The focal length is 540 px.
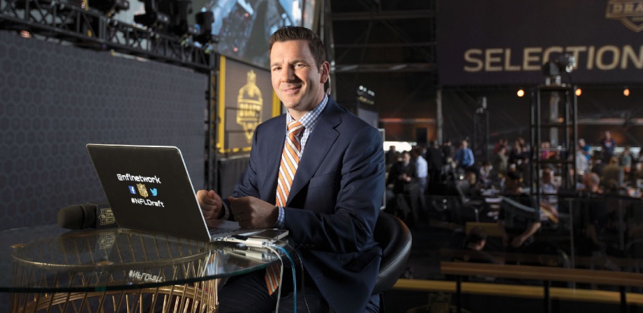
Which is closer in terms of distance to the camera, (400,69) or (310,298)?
(310,298)

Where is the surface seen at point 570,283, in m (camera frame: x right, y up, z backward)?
(1.76, -0.90, -3.81)

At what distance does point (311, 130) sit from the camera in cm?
178

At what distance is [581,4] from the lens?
1095 cm

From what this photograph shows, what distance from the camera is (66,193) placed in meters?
4.33

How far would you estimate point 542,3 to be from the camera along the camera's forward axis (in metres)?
11.2

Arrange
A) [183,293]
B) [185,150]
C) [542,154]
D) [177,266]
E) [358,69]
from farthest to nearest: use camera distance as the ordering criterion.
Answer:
1. [358,69]
2. [542,154]
3. [185,150]
4. [183,293]
5. [177,266]

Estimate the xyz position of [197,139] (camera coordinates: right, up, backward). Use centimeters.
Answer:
(-158, 22, -687)

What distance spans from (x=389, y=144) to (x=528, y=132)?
3.74 meters

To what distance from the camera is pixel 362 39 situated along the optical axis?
1556 cm

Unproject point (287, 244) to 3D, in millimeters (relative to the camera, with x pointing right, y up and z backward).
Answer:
(-85, -218, -1331)

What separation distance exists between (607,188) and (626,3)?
4.98 m

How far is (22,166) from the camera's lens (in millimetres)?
3865

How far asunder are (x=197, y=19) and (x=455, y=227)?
13.5ft

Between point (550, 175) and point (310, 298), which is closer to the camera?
point (310, 298)

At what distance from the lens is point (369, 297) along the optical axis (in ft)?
5.33

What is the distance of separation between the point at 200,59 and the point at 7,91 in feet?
11.5

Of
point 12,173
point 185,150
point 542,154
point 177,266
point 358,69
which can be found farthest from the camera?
point 358,69

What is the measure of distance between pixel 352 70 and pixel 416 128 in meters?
2.50

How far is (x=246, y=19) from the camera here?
8.54 meters

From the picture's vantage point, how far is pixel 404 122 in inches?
623

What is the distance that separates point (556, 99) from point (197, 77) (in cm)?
617

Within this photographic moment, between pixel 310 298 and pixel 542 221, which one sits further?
pixel 542 221
